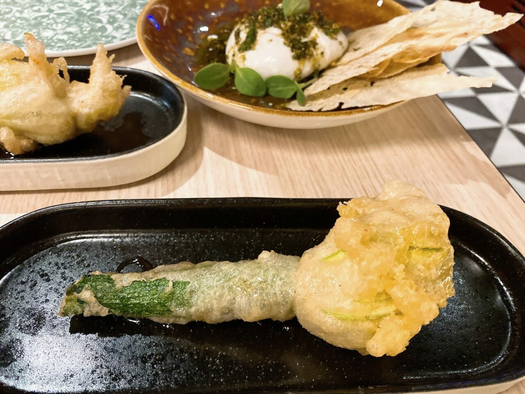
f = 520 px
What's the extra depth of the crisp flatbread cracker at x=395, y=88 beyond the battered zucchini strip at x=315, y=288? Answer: 3.6 inches
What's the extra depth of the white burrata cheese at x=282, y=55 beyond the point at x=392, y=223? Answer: 5.1 inches
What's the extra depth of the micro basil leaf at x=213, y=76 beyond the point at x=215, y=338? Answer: 3.8 inches
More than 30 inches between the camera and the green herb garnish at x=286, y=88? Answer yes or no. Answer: no
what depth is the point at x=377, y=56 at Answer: 13.3 inches
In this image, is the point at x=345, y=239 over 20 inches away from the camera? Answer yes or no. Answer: no
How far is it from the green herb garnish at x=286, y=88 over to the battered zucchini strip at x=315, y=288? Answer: 6.2 inches
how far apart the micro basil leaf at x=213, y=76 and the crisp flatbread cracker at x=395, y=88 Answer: 4.7 inches
